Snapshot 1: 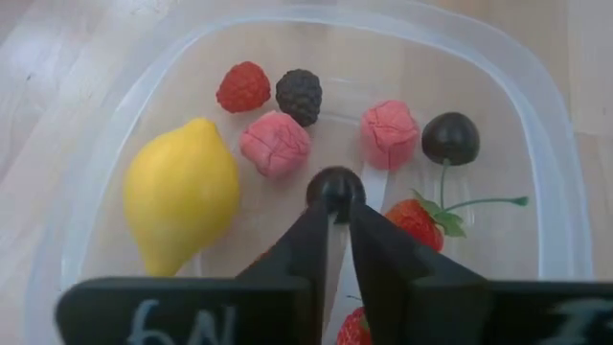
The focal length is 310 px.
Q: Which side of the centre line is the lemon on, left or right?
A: left
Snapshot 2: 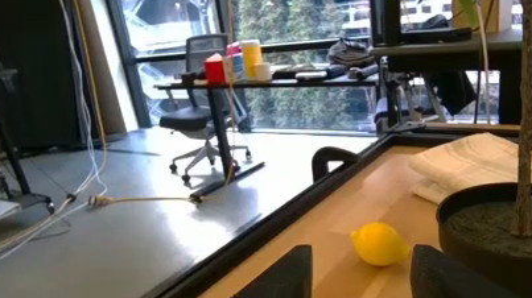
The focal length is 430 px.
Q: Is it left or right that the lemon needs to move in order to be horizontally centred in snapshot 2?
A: left
